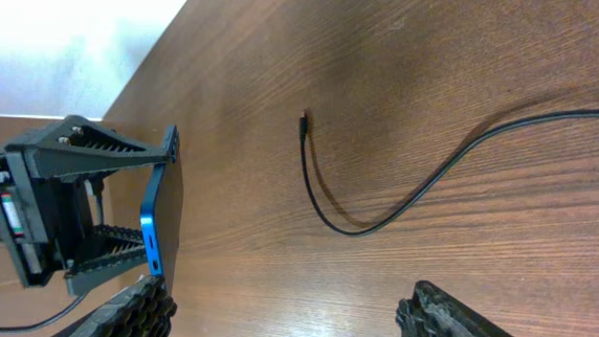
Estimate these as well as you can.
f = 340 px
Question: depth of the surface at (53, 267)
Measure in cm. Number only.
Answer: 24.9

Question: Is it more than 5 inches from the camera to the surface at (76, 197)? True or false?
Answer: true

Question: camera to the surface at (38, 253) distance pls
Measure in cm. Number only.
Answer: 23.4

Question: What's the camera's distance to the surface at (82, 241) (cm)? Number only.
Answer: 27.5

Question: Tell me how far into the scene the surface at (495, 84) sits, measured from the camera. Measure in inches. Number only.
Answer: 9.4

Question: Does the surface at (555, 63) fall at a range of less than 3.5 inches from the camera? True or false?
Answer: false

